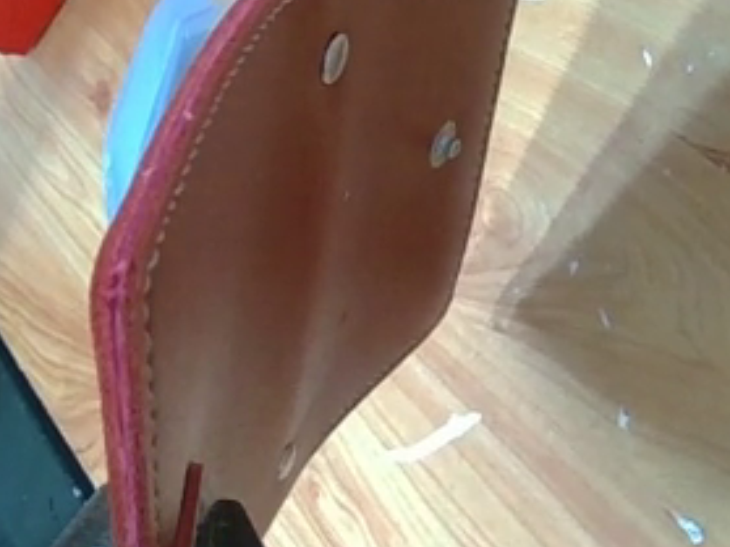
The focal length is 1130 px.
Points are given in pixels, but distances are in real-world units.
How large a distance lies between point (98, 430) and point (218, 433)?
270mm

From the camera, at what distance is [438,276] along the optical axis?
23.0cm

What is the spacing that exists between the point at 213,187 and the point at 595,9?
0.518 ft

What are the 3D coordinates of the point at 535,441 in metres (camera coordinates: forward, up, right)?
(0.253, -0.038, 0.037)

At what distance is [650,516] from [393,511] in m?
0.073

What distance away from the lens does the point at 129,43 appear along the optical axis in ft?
1.327

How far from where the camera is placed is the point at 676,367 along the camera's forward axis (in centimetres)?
23.1

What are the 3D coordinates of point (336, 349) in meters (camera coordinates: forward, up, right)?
(0.193, -0.013, -0.006)

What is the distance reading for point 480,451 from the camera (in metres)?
0.264

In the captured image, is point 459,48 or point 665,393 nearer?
point 459,48

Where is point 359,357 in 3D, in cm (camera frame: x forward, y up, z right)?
(20.9, -1.6, -0.2)

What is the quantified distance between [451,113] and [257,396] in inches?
2.65

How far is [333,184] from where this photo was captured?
0.163m

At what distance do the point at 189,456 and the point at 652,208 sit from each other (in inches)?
5.55

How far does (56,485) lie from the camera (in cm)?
41.1

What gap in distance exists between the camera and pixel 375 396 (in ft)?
0.954

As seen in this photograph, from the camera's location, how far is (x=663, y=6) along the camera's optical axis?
0.244 meters

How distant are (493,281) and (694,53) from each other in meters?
0.065

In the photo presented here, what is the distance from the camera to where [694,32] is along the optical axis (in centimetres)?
23.8
